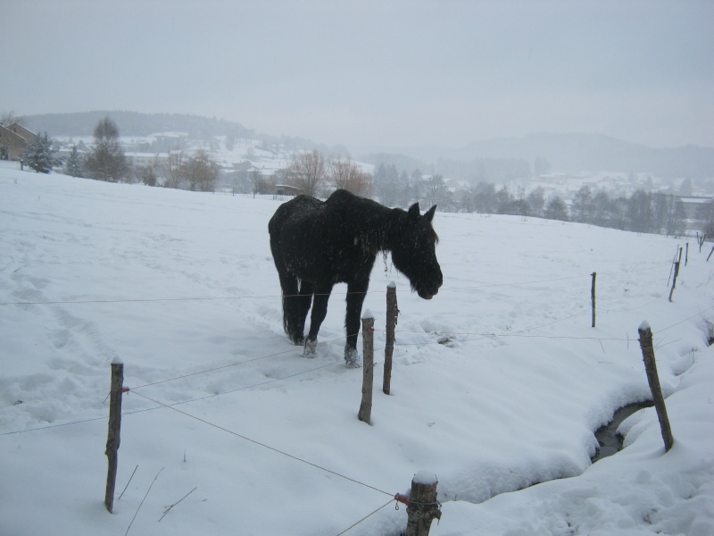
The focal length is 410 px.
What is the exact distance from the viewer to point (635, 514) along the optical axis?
316 centimetres

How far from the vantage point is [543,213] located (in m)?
72.1

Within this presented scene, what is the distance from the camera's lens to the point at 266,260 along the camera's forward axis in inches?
492

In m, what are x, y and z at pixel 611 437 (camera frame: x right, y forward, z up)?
(3.25, 5.19, -2.16)

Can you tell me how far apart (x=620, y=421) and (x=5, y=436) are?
6.89 metres

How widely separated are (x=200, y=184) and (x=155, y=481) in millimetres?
55948

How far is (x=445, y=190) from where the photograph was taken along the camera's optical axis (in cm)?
7256

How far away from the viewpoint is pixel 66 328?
519 cm

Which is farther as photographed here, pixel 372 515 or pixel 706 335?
pixel 706 335

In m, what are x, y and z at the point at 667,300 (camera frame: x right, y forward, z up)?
(8.78, 11.52, -0.92)

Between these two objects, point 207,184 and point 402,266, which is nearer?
point 402,266

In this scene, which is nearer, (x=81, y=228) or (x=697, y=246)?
(x=81, y=228)

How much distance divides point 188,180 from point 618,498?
2328 inches

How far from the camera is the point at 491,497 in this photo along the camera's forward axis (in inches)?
147

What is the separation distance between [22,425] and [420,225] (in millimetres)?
4270

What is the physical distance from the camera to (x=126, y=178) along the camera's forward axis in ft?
167

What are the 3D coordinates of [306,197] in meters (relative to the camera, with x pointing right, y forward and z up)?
(-0.77, 6.18, 1.06)

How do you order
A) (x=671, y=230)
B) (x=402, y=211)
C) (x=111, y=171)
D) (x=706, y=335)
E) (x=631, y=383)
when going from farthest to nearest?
(x=671, y=230) → (x=111, y=171) → (x=706, y=335) → (x=631, y=383) → (x=402, y=211)

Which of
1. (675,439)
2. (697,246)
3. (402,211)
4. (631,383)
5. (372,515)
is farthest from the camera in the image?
(697,246)

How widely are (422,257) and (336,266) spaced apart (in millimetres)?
1076

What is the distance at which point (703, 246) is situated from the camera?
29922mm

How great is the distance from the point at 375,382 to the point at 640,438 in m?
3.02

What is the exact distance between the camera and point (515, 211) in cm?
6366
